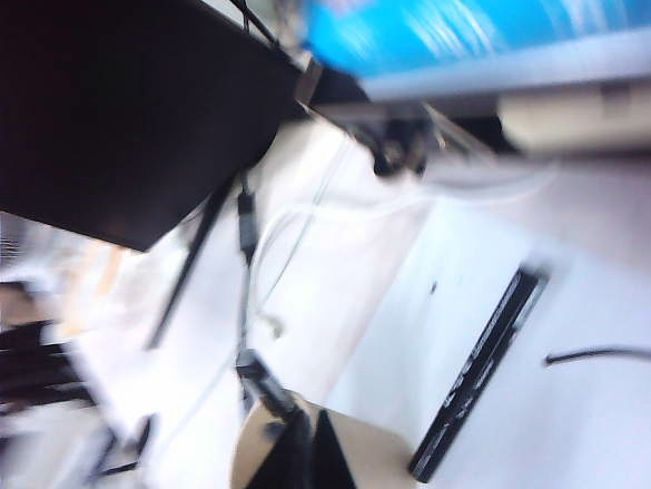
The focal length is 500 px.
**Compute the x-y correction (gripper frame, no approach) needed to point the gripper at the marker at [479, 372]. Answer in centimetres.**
7.3 right, then 14.6 down

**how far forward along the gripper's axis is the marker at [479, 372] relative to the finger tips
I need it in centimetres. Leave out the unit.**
14.3

